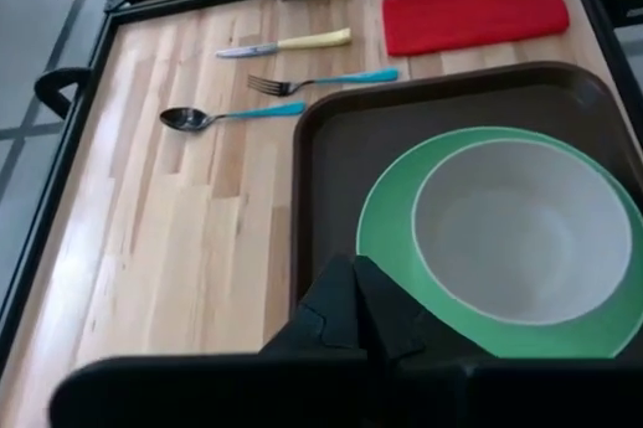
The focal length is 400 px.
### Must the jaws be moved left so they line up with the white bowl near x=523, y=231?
nope

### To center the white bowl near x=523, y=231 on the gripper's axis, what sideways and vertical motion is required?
19.4 centimeters to the right and 10.5 centimeters down

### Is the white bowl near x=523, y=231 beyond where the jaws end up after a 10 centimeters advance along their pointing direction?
yep

